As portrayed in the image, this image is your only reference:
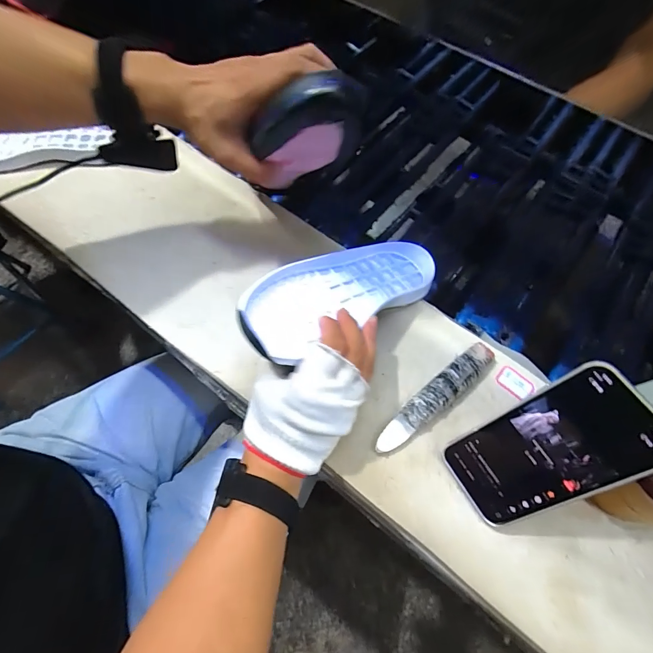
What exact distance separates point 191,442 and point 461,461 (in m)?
0.40

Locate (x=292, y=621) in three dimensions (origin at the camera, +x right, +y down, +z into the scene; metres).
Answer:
(-0.083, 0.712, 0.861)

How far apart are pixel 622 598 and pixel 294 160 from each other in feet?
1.61

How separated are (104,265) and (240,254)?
161 mm

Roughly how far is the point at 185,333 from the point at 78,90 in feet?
0.77

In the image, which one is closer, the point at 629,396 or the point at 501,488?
the point at 629,396

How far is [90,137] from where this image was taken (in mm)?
372

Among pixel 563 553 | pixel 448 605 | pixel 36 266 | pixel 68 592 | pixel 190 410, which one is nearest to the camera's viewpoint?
pixel 68 592

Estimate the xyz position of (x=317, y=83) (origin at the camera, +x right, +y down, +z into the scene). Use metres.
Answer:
(-0.007, -0.182, 0.267)

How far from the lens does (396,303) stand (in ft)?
1.32

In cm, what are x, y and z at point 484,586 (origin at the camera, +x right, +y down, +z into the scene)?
(13.6, 22.4, 31.1)

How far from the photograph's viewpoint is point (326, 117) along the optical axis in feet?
0.90

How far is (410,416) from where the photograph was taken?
1.171 ft

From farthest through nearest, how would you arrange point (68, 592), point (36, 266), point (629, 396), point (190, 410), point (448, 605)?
point (36, 266)
point (448, 605)
point (190, 410)
point (68, 592)
point (629, 396)

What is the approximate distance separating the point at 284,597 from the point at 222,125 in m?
1.03

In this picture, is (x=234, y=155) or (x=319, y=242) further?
(x=319, y=242)

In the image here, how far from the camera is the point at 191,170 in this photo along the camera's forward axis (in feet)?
1.62

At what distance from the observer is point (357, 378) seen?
0.31 m

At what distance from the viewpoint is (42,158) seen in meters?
0.45

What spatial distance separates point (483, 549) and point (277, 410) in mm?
225

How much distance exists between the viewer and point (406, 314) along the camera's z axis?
0.42 m

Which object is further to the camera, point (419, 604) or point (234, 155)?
point (419, 604)

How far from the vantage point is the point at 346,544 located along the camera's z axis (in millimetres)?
943
